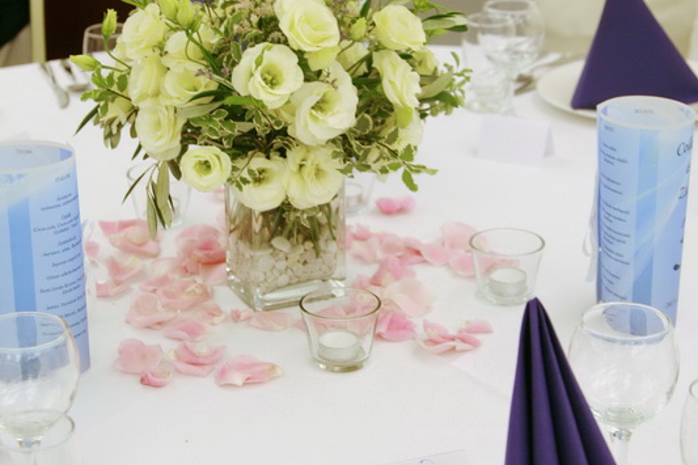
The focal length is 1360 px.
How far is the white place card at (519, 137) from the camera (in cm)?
199.0
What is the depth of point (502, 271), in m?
1.587
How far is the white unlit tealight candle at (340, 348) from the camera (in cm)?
145.0
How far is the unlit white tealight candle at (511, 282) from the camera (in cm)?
158.7
